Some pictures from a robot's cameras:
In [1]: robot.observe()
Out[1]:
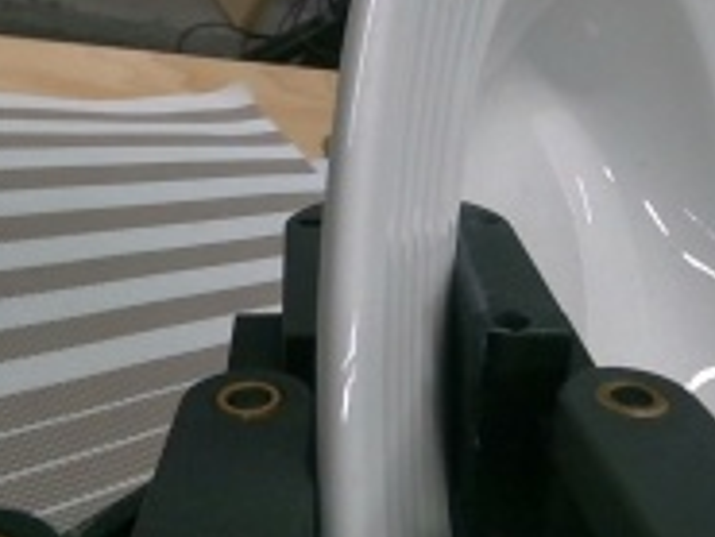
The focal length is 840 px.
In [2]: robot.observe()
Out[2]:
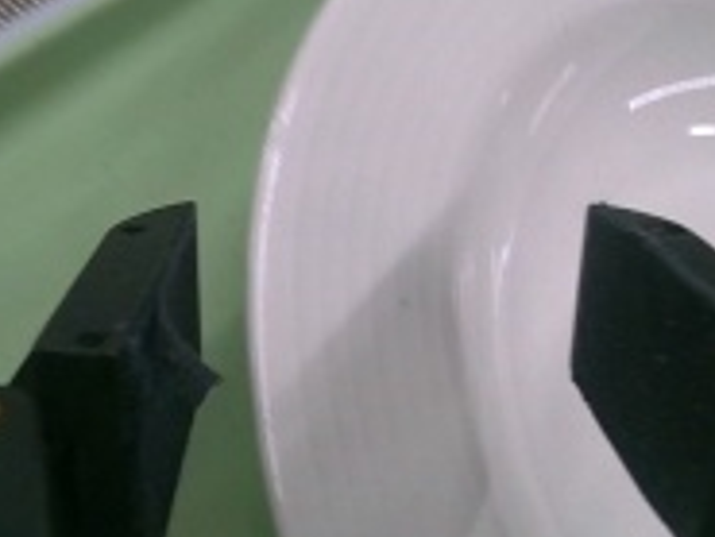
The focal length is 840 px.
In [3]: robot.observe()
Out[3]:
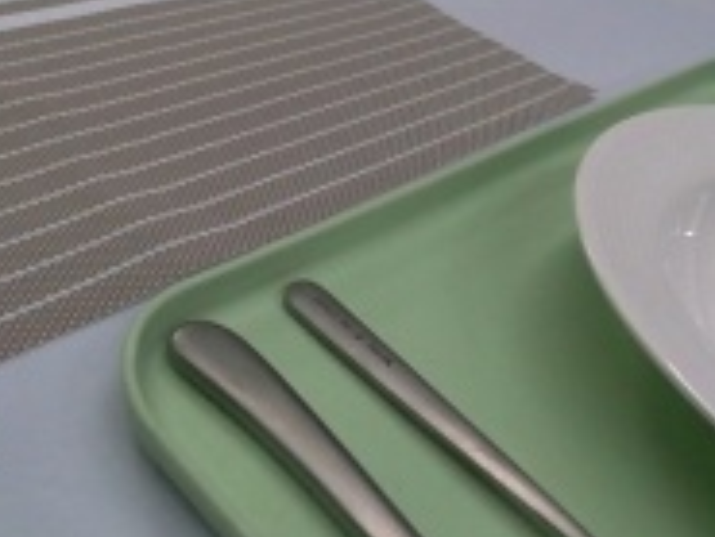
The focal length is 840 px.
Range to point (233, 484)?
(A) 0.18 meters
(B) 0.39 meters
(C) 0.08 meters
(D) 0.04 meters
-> A
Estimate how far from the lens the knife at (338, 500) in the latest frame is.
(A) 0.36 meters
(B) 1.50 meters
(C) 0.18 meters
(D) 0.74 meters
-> C
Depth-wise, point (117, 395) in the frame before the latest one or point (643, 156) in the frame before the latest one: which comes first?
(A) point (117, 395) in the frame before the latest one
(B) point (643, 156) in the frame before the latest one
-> A
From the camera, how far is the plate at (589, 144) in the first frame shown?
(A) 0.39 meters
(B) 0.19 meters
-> B
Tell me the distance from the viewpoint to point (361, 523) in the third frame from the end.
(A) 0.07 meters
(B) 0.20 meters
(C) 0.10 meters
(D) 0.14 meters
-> A
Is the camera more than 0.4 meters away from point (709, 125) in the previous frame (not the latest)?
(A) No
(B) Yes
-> A
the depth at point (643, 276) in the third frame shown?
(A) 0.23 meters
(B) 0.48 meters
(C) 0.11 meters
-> A
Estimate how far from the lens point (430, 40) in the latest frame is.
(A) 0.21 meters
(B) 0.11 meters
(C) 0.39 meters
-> C
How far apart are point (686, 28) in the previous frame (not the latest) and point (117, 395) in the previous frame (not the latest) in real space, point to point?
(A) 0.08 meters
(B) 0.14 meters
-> B
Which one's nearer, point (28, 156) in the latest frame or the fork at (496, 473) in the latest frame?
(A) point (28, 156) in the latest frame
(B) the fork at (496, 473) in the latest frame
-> B
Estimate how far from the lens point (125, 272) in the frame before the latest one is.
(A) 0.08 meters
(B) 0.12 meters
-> A
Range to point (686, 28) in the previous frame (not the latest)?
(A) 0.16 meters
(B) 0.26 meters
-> A
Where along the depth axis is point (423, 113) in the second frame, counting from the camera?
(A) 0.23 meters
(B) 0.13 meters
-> B
